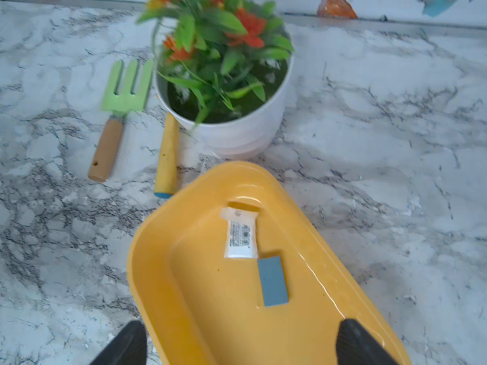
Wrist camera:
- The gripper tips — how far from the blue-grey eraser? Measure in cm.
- 19.3cm
